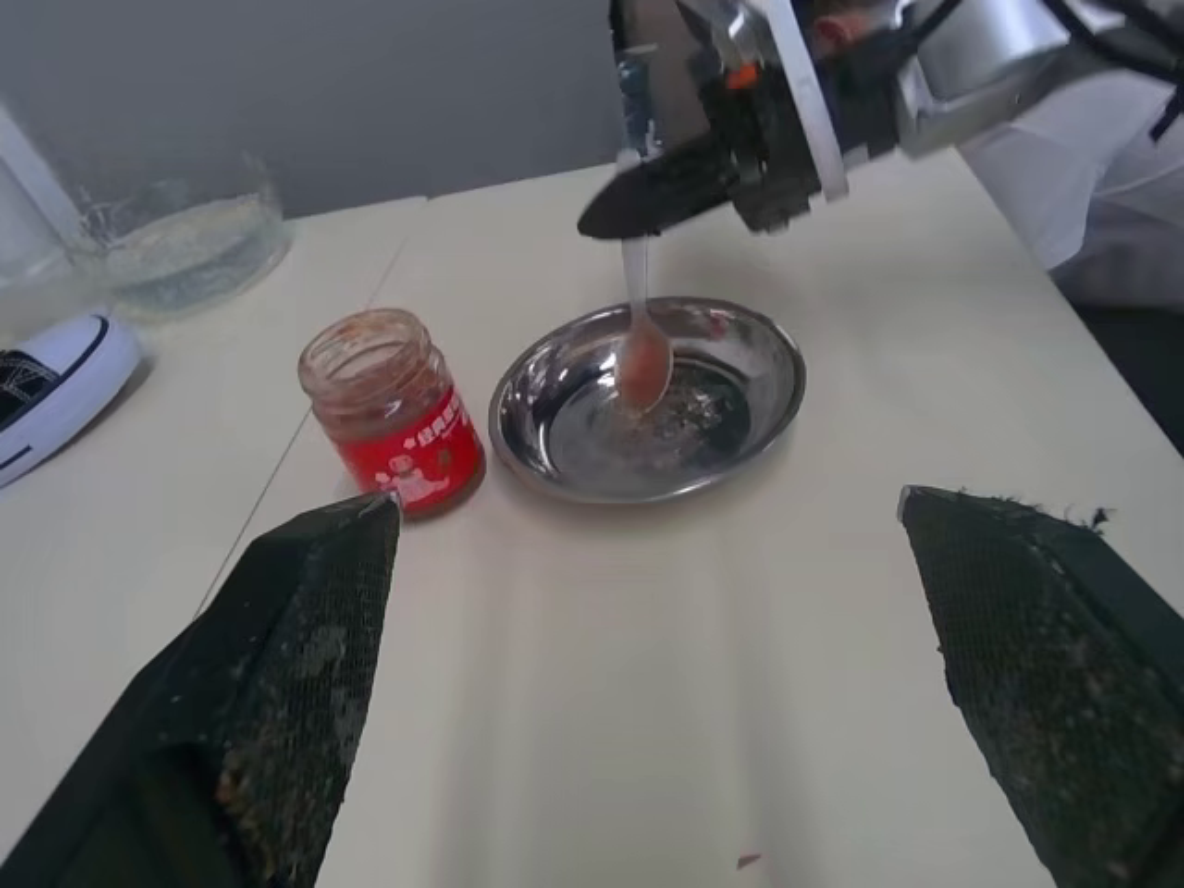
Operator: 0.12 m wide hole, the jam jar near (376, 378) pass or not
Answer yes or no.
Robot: Yes.
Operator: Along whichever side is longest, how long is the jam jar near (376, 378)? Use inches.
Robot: It's about 3.5 in long.
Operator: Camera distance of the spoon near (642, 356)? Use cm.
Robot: I'd estimate 34.0 cm.
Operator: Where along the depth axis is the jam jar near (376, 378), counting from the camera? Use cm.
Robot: It's about 27.9 cm away.
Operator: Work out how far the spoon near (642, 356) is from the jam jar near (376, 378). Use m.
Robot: About 0.123 m.
